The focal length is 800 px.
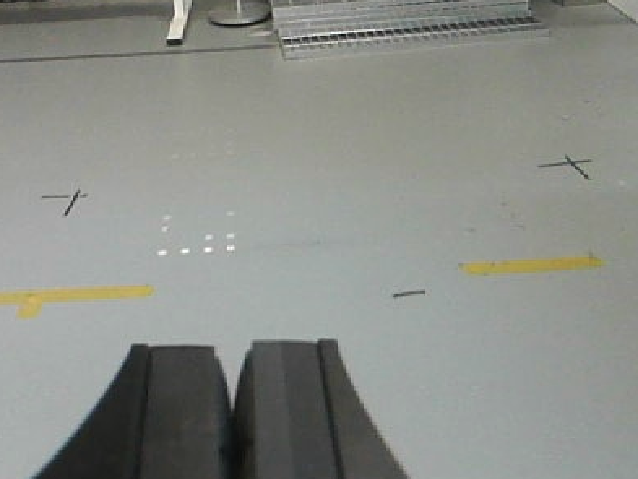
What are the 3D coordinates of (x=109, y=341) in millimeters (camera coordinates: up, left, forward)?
(-200, 406, 1537)

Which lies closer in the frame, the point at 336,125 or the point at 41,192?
the point at 41,192

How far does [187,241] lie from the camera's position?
72.56 inches

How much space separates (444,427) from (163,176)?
1.094 meters

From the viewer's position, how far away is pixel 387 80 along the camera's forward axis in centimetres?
266.9

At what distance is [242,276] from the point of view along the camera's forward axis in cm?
171.7

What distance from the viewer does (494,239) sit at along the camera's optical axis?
1.830m

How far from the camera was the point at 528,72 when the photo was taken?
2.679m

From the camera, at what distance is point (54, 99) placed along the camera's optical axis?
261.7 centimetres

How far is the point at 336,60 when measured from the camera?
284.6 cm

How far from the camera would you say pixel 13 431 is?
134.3cm

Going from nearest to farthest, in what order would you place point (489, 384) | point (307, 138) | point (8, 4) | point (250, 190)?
point (489, 384) < point (250, 190) < point (307, 138) < point (8, 4)

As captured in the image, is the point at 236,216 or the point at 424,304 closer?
the point at 424,304

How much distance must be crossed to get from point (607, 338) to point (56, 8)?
2.949m

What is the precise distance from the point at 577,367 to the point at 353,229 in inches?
23.37

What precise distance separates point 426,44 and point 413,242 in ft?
4.421

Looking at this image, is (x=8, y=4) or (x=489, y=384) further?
(x=8, y=4)

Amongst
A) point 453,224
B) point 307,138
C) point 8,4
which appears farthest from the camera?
point 8,4

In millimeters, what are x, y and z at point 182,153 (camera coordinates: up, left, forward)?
(244, 385, 2237)

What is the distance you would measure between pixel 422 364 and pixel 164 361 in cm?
135.4

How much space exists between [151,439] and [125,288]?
5.326 ft

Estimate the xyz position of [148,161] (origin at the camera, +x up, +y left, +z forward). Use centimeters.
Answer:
(21.8, 47.6, 220.2)

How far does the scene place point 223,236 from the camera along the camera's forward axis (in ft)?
6.107
